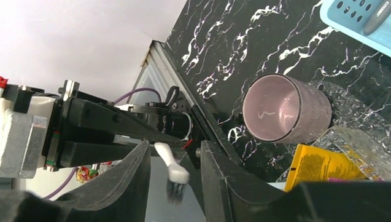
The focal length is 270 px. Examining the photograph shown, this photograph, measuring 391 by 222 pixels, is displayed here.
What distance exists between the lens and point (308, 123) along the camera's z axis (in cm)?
32.8

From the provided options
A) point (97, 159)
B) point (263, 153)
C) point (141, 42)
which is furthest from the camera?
point (141, 42)

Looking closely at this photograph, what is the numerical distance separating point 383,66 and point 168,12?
55.7 centimetres

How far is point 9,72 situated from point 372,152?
31.62 inches

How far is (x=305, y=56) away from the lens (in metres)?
0.41

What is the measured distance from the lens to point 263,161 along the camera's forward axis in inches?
17.75

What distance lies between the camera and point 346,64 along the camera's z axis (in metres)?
0.37

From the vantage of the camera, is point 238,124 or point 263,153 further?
point 238,124

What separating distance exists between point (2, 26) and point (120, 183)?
708 millimetres

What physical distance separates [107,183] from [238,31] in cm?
49.9

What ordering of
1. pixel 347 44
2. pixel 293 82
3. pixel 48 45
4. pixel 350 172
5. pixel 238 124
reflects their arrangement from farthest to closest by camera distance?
pixel 48 45
pixel 238 124
pixel 347 44
pixel 293 82
pixel 350 172

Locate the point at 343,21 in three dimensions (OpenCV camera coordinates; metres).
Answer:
(0.176, -0.107, 0.324)

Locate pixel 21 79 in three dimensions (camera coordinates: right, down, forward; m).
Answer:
(-0.484, -0.085, 0.708)

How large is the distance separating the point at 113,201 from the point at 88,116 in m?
0.17

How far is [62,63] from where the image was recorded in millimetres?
722

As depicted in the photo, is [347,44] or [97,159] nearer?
[97,159]

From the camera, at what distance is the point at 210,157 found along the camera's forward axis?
11.5 centimetres

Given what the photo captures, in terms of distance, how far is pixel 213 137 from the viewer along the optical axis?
55.3 cm

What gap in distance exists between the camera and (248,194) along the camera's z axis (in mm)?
70

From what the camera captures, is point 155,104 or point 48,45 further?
point 48,45

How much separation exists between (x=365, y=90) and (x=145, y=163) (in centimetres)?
32.7

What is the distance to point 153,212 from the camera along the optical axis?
0.70 m

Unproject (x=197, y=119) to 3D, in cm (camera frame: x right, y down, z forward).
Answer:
(0.3, 1.8, 59.6)
